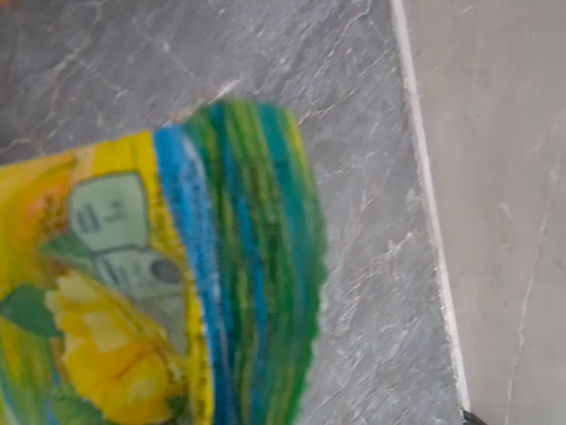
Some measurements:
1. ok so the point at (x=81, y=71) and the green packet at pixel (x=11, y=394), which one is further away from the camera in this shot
the point at (x=81, y=71)
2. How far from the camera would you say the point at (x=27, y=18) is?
13.2 cm
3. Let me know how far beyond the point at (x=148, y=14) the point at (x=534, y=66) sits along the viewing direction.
9.5 cm
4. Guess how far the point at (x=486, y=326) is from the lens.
34.9 cm
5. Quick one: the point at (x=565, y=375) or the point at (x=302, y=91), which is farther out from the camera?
the point at (x=565, y=375)
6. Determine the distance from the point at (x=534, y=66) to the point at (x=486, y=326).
17.7 cm
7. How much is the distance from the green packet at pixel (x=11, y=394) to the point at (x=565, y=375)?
34.0 cm
